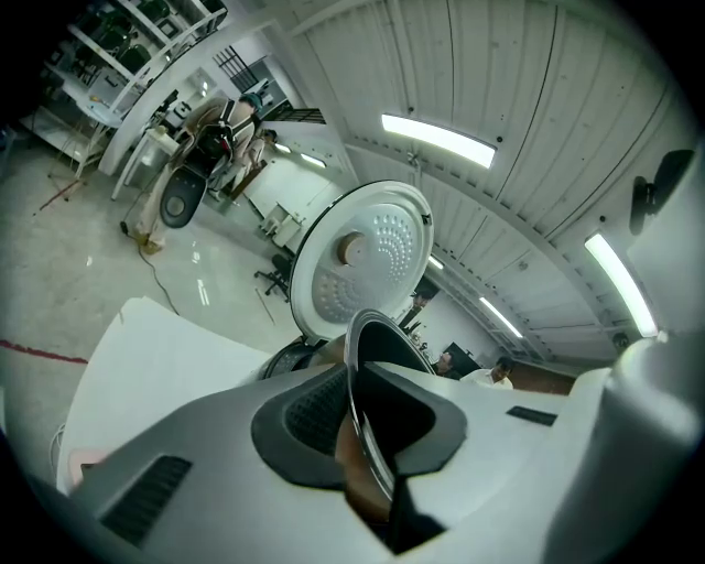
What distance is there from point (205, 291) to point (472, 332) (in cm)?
548.3

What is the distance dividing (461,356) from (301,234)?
5.162 m

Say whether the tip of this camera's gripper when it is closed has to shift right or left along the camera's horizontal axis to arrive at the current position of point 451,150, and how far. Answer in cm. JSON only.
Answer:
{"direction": "right", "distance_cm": 84.2}

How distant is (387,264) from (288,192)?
4.840 m

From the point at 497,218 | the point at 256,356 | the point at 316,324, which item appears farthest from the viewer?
the point at 497,218

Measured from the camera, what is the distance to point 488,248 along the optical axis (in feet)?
7.408

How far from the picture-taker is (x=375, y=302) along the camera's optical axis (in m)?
0.302

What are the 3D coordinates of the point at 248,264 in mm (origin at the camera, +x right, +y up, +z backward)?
(-1664, 261, -2343)

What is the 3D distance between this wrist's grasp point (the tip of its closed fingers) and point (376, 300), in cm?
19.3

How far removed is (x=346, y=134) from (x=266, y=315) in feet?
10.712

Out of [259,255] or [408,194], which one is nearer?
[408,194]

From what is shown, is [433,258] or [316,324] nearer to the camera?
[316,324]

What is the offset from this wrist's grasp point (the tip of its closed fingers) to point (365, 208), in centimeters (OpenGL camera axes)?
(0.3, 13.1, -5.9)

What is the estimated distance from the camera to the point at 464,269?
3.284 meters

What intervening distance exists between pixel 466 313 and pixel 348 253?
5.013 m

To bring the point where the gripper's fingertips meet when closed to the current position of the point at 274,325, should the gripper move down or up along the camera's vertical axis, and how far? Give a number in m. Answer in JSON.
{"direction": "down", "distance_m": 0.458}

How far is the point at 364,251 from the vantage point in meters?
0.201

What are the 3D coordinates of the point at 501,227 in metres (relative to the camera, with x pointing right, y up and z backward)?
(1.971, 0.726, -1.739)

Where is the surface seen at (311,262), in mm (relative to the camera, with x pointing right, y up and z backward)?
(-43, 19, -160)

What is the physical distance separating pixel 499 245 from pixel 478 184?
1021 millimetres

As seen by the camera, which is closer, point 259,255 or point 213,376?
point 213,376

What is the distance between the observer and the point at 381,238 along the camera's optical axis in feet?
0.726

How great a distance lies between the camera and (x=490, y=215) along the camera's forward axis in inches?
61.47

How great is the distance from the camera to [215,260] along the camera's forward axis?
1724 mm

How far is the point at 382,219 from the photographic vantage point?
0.664 feet

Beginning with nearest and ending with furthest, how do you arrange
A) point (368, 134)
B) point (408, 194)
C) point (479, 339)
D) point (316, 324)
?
point (408, 194) → point (316, 324) → point (368, 134) → point (479, 339)

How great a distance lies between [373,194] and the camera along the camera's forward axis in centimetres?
15.9
